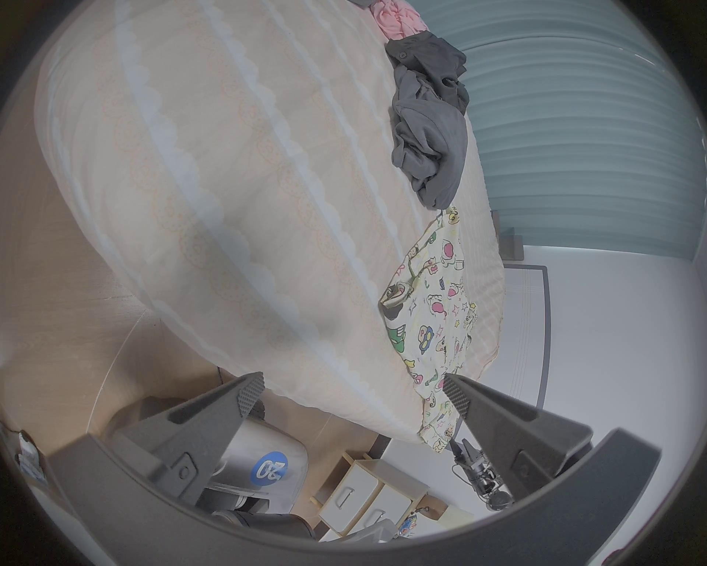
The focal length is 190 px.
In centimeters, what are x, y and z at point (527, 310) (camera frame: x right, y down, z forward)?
(125.6, 19.3, 107.2)

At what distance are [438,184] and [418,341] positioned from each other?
23.6 cm

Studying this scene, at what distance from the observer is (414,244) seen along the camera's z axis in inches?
10.74

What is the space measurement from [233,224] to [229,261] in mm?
24

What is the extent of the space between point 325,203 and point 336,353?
13.7 cm

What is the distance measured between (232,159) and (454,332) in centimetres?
57.6

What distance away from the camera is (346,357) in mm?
189

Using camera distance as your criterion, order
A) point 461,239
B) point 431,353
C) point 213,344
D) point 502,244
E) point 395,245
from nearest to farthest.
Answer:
point 213,344 → point 395,245 → point 431,353 → point 461,239 → point 502,244

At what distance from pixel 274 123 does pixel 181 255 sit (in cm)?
11.4

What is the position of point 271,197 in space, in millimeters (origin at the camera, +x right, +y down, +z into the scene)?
(-56, -60, 120)

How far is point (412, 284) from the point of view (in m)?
0.256

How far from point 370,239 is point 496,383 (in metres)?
1.296

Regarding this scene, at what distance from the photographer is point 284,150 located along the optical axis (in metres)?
0.121

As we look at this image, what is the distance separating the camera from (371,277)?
0.202m

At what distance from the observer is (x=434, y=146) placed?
0.679 ft

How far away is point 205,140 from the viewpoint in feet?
0.270

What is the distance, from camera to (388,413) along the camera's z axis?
10.84 inches

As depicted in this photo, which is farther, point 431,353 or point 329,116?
point 431,353

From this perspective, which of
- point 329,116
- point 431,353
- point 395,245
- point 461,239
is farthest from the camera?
point 461,239

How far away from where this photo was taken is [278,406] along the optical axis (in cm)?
59.1

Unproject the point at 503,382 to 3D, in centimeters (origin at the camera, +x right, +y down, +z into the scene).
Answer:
(91.9, 60.3, 89.8)

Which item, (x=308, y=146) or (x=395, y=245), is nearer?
(x=308, y=146)

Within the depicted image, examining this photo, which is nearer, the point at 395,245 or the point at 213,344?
the point at 213,344
